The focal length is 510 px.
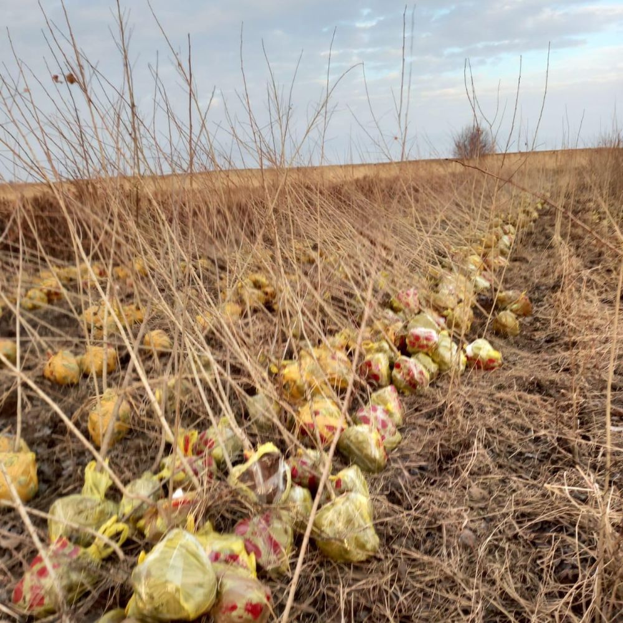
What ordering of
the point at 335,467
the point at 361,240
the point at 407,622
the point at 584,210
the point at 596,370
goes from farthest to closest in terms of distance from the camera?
the point at 584,210 > the point at 361,240 > the point at 596,370 > the point at 335,467 > the point at 407,622

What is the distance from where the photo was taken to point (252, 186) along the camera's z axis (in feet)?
9.07

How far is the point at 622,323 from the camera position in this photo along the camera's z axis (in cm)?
249

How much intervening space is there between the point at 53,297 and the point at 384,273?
2.00 metres

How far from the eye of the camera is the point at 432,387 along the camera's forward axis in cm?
208

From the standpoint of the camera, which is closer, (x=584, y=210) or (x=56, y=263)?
(x=56, y=263)

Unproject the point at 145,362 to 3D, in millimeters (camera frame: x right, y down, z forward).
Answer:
(-748, 231, 2285)

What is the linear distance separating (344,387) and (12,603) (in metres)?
1.18

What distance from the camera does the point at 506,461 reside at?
1595mm

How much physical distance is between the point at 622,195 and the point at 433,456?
576cm

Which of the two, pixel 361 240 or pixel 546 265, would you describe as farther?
pixel 546 265

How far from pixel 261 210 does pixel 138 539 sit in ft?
6.37

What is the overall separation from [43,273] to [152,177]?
1.87 m

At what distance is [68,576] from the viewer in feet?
3.42

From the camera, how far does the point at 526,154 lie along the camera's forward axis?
3.13 metres

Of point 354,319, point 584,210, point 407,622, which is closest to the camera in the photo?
point 407,622

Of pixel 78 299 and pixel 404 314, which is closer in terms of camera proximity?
pixel 404 314

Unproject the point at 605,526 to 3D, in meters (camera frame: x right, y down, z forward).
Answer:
(0.63, 0.46, 1.08)

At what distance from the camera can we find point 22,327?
117 inches

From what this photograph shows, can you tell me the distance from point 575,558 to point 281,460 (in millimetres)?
735

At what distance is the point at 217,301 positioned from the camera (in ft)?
8.72

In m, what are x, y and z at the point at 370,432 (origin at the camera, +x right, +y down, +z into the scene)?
(0.19, 0.38, 1.58)

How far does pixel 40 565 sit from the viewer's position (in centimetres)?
104
